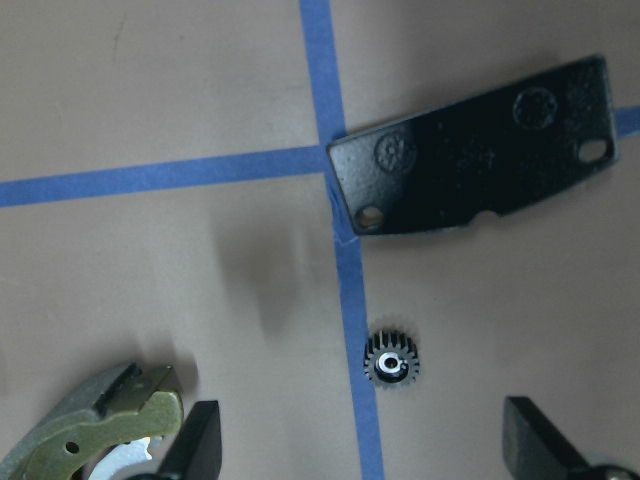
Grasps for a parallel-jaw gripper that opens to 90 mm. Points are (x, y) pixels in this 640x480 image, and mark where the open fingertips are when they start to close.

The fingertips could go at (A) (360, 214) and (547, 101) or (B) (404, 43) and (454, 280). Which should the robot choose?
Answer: B

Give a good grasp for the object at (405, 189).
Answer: [[445, 64], [490, 246]]

